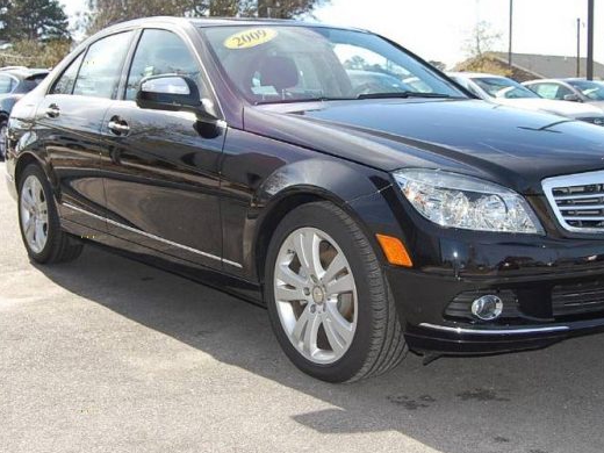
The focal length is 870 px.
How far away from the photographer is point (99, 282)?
5783 mm

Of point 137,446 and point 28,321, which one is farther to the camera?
point 28,321

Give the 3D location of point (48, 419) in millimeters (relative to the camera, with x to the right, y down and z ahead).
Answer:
(-1016, 773, 3536)

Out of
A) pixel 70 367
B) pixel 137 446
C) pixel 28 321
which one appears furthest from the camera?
pixel 28 321

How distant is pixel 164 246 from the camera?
4.72m

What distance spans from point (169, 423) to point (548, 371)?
1.77 m

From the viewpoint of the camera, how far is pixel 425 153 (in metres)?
3.55

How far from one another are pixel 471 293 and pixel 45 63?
4219cm

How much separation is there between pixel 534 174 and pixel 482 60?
139ft

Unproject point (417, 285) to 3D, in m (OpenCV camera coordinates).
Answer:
(0.45, 0.23, 3.40)

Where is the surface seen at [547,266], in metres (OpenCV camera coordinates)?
(0.96, 0.16, 3.37)

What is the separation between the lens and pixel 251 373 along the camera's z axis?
4.05 meters

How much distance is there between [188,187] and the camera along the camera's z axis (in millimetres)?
4418

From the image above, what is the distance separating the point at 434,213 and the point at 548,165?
553 millimetres

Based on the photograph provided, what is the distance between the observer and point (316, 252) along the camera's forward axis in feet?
12.3

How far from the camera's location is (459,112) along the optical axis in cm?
434

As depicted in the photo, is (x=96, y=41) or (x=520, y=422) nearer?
(x=520, y=422)

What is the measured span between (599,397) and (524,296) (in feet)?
2.15

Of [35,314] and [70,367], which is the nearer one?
[70,367]

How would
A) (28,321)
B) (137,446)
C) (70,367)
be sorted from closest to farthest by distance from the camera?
(137,446), (70,367), (28,321)

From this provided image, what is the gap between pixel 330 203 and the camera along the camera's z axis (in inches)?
144

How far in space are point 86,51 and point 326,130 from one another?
2647mm

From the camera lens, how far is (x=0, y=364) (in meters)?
4.22
